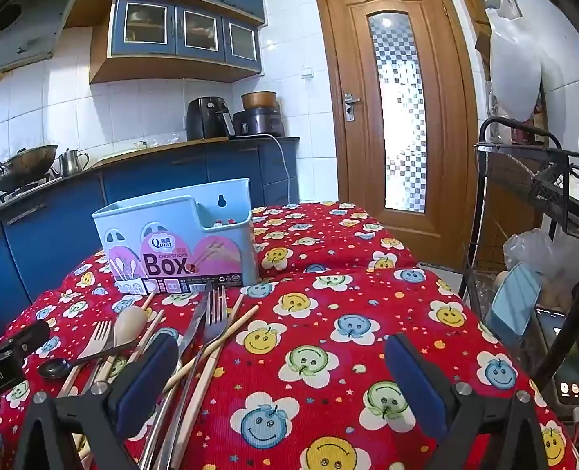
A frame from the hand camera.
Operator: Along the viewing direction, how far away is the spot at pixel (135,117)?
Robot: That's 43.7 inches.
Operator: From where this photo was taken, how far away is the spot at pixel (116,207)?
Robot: 10.9 inches.
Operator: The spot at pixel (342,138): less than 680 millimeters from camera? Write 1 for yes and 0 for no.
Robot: 0
